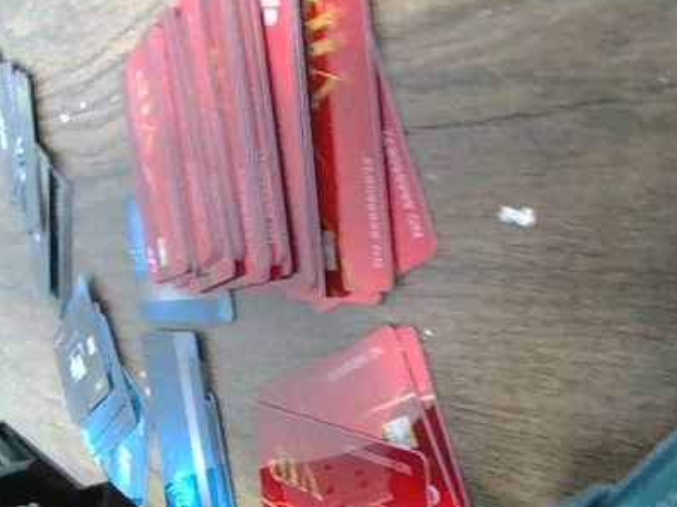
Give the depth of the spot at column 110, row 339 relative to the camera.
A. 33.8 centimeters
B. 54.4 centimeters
A

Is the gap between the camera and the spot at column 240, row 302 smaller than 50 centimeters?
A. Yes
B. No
A

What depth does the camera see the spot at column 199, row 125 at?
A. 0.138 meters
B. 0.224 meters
B

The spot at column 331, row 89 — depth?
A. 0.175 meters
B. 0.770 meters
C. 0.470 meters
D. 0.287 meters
A

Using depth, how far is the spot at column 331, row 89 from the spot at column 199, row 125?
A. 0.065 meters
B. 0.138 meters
A

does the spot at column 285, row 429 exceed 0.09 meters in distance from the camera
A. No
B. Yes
B

